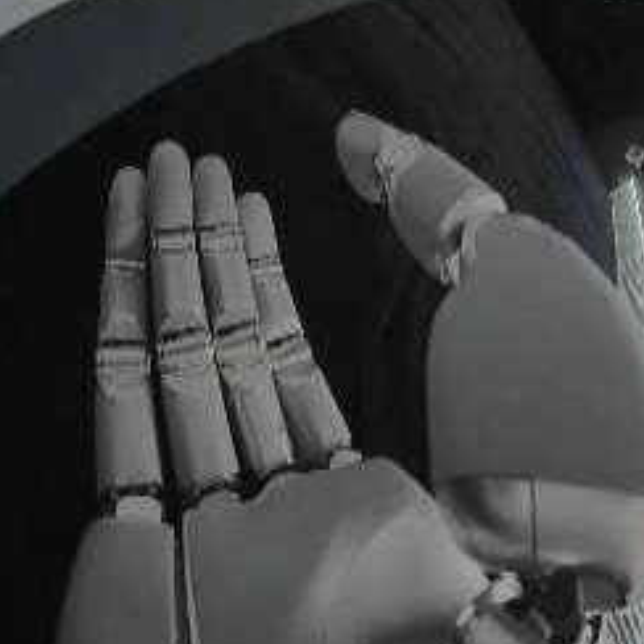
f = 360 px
**Question:** Report the depth value at the point at (193, 35).
A: 5.3 in
B: 10.6 in
**Answer:** B

**Question:** Report the depth value at the point at (146, 40).
A: 8.9 in
B: 5.4 in
**Answer:** A

**Question:** Report the depth value at the point at (125, 25).
A: 3.7 in
B: 7.7 in
**Answer:** B

**Question:** Report the depth value at the point at (67, 125).
A: 8.7 in
B: 14.5 in
**Answer:** A

**Question:** Report the depth value at the point at (236, 22).
A: 1.9 in
B: 6.5 in
C: 11.9 in
D: 3.5 in
**Answer:** C

**Question:** Report the depth value at the point at (254, 19).
A: 20.3 in
B: 12.8 in
**Answer:** B

**Question:** How distant is the point at (193, 35) from the point at (125, 25)?
A: 5.2 in
B: 3.5 in
**Answer:** B

**Question:** Next, the distance between the point at (146, 40) and the point at (67, 125).
A: 3.2 in
B: 1.8 in
**Answer:** A

